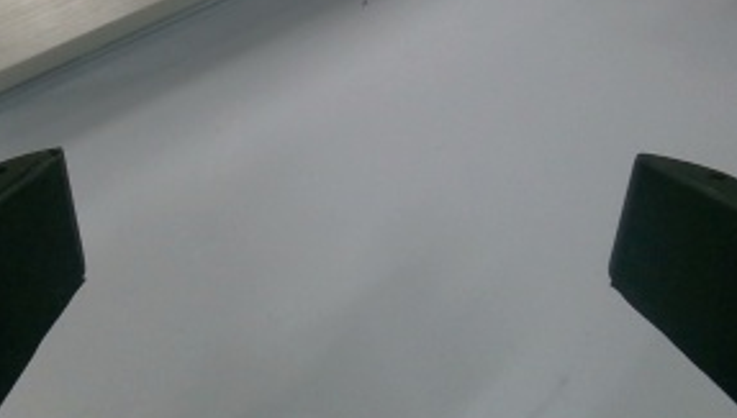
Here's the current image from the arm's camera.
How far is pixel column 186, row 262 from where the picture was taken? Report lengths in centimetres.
Looking through the camera, pixel column 186, row 262 is about 17.9 cm away.

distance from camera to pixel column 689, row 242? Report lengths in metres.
The depth of pixel column 689, row 242 is 0.084 m.

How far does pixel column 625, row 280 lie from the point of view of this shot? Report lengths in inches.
The z-distance from the camera to pixel column 625, row 280 is 3.8 in.

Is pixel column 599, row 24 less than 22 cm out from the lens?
No.

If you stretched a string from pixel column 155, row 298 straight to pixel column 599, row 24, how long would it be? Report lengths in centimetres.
The vector from pixel column 155, row 298 to pixel column 599, row 24 has a length of 23.7 cm.

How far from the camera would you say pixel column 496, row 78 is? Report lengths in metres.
Pixel column 496, row 78 has a depth from the camera of 0.246 m.

